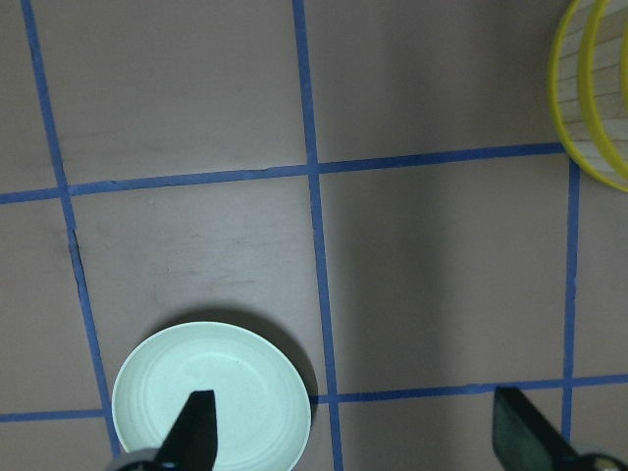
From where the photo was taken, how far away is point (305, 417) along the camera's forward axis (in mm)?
455

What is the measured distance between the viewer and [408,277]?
17.52 inches

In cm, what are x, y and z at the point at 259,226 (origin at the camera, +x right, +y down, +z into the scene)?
(-5.7, -0.8, 43.9)

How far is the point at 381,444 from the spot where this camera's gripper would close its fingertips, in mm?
367

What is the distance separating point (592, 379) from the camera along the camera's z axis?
0.462m

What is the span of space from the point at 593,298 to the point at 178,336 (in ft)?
1.352

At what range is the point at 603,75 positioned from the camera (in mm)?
323

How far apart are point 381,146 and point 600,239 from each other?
0.229 meters

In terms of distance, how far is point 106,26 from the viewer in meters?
0.406

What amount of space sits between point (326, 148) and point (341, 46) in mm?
90

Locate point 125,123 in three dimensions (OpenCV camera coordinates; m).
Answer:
(-0.180, -0.104, 0.423)

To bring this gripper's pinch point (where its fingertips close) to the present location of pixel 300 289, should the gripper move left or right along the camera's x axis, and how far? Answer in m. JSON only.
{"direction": "left", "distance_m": 0.029}

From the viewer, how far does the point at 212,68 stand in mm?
411

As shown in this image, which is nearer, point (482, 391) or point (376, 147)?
point (376, 147)

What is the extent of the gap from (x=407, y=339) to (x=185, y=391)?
236 mm

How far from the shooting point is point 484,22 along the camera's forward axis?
0.397 metres

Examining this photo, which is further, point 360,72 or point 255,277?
point 255,277

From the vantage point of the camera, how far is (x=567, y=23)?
1.273 feet

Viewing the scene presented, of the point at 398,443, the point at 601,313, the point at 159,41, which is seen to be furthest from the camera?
the point at 398,443

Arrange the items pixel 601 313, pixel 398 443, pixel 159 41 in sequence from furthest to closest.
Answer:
pixel 398 443 → pixel 601 313 → pixel 159 41

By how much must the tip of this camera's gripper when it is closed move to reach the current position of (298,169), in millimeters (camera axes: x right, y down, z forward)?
(-30, -120, 266)

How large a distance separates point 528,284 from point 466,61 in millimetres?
219

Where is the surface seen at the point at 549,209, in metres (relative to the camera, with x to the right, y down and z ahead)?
(0.219, -0.024, 0.429)

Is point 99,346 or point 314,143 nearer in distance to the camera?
point 314,143

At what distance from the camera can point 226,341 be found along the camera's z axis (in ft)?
1.507

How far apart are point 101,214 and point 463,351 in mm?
384

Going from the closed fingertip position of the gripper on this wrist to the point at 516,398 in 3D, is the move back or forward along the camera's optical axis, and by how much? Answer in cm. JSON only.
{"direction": "back", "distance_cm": 2.4}
